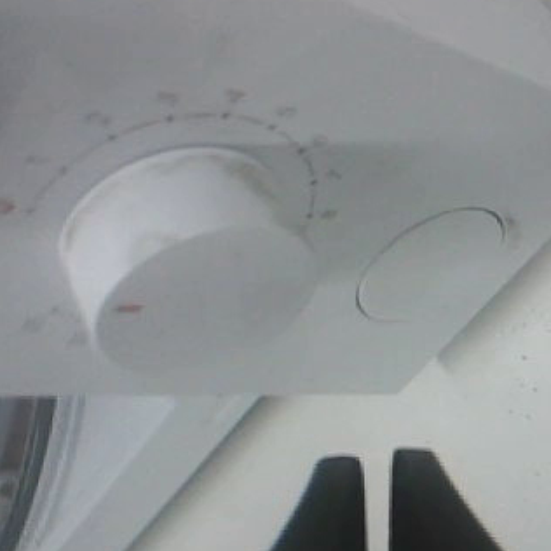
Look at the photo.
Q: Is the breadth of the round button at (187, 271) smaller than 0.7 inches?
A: No
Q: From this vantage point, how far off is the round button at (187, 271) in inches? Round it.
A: Roughly 5 inches.
